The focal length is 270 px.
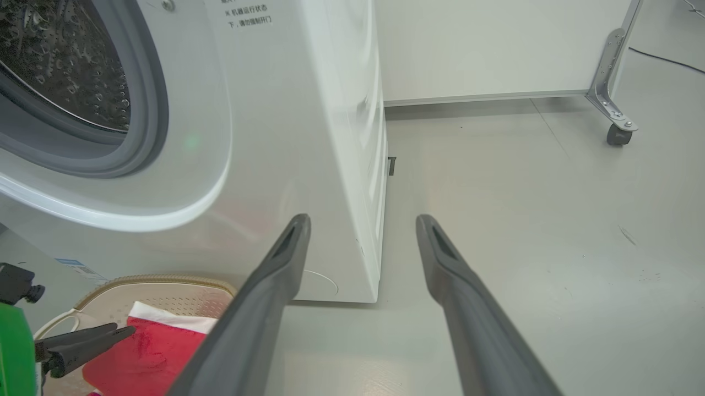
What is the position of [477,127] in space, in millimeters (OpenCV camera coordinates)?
(377, -266, 812)

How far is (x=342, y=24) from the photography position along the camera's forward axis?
0.259 m

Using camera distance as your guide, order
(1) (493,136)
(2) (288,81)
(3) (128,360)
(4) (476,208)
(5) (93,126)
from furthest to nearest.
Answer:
(1) (493,136) > (4) (476,208) > (5) (93,126) > (3) (128,360) > (2) (288,81)

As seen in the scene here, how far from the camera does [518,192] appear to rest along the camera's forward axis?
602 mm

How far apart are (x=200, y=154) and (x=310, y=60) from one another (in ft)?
0.529

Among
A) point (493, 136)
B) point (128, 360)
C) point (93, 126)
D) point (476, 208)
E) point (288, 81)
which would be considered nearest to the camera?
point (288, 81)

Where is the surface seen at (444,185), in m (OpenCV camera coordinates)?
(0.224, -0.075, 0.659)

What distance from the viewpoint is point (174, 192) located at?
320 millimetres

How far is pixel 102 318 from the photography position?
0.402 metres

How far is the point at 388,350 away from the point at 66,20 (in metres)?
0.814

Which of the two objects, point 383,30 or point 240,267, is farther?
point 383,30

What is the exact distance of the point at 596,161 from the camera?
0.634 metres

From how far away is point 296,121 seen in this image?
0.217 m

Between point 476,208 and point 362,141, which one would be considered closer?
point 362,141

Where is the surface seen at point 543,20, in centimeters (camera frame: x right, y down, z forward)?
(44.9, -45.9, 61.5)

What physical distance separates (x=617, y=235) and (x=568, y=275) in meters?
0.146

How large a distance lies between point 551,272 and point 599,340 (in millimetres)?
121

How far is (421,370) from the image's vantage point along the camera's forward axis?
0.387 m

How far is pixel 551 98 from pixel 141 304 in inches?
45.99

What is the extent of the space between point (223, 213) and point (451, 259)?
282 millimetres

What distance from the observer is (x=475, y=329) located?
0.069 m

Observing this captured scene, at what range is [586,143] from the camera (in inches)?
26.99

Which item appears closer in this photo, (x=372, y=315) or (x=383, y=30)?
(x=372, y=315)
